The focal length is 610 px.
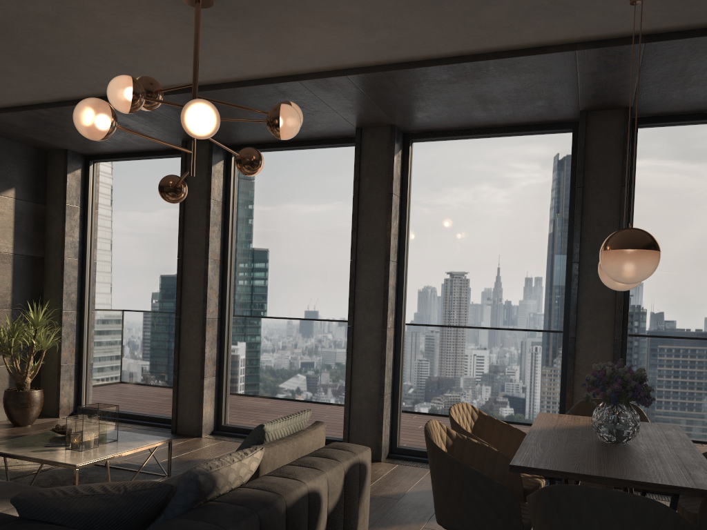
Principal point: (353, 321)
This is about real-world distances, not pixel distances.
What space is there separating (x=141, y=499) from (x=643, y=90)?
4236mm

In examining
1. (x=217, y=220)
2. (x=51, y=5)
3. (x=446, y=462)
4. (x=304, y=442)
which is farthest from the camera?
(x=217, y=220)

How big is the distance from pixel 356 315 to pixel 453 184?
4.83ft

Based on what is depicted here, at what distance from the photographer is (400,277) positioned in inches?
223

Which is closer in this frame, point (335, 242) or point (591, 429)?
point (591, 429)

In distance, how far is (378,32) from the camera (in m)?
3.73

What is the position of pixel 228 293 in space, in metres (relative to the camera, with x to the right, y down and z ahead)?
(-1.31, -0.28, 6.36)

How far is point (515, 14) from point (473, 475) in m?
2.56

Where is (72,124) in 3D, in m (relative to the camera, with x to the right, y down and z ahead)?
(-2.67, -1.87, 5.81)

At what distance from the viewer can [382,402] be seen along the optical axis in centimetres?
545

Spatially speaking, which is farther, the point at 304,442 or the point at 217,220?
the point at 217,220

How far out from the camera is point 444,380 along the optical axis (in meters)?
5.55

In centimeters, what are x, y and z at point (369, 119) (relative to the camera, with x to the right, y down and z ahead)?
(13, -175, 527)

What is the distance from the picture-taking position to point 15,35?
13.1 ft

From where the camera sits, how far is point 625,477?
7.47 feet

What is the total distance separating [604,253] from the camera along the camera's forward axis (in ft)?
8.47

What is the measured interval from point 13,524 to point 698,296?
483cm

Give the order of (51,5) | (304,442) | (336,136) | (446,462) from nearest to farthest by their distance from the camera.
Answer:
(446,462), (304,442), (51,5), (336,136)

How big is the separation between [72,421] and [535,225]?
3.95 m

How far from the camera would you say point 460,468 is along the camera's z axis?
8.61 ft

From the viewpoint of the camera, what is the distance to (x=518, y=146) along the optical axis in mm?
5302

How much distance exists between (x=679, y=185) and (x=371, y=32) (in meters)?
2.81
